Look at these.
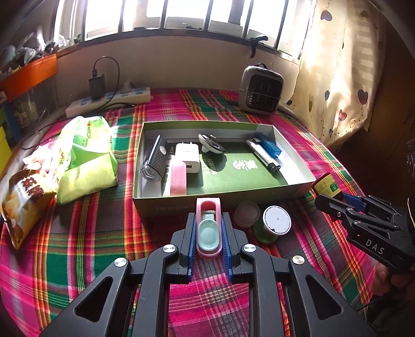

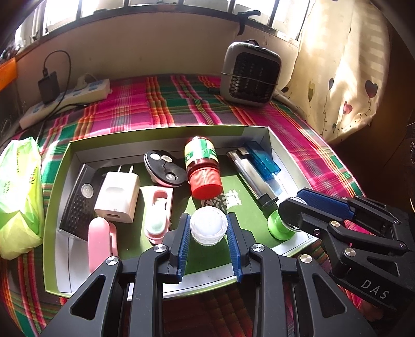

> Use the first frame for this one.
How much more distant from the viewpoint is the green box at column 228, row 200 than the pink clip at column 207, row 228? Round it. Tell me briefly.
6 centimetres, approximately.
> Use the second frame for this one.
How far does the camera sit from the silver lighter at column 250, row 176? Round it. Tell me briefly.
Maybe 16 centimetres.
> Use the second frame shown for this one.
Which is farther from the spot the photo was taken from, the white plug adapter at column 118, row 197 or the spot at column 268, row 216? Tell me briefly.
It would be the spot at column 268, row 216.
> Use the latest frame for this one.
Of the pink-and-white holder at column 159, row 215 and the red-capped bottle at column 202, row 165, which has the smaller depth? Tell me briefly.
I'd say the pink-and-white holder.
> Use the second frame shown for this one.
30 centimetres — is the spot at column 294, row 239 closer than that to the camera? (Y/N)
Y.
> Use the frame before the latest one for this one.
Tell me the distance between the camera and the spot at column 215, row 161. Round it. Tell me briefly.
Its depth is about 24 centimetres.
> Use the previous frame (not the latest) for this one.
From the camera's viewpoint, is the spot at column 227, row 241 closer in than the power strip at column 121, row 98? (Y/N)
Y.
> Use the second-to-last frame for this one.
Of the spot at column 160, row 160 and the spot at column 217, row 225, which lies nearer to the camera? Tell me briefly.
The spot at column 217, row 225 is closest.
